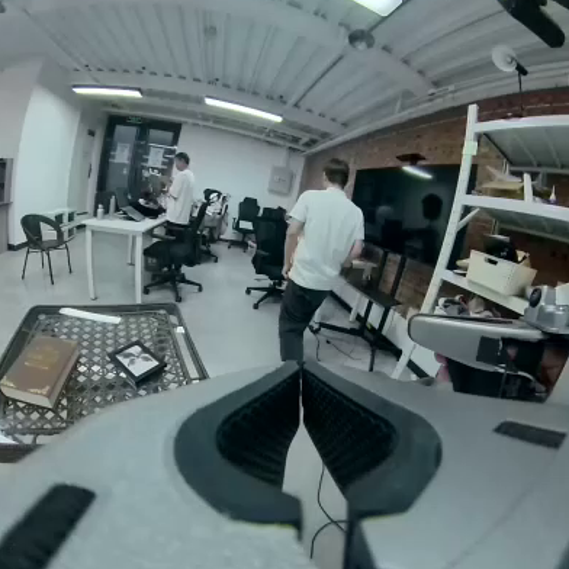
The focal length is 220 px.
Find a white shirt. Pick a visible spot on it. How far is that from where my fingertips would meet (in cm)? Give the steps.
Where the fingertips would meet: pixel (312, 356), depth: about 11.0 cm
White shirt: pixel (334, 224), depth: about 128.8 cm
Forward = object depth - fingertip depth = 128.8 - 11.0 = 117.8 cm
Right of the fingertips: about 21.2 cm
Down from the fingertips: about -23.9 cm
Total distance = sqrt(forward^2 + right^2 + down^2) = sqrt(117.8^2 + 21.2^2 + (-23.9)^2) = 122.1 cm
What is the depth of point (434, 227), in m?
1.342
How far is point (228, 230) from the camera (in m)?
5.112
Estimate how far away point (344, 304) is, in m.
2.935
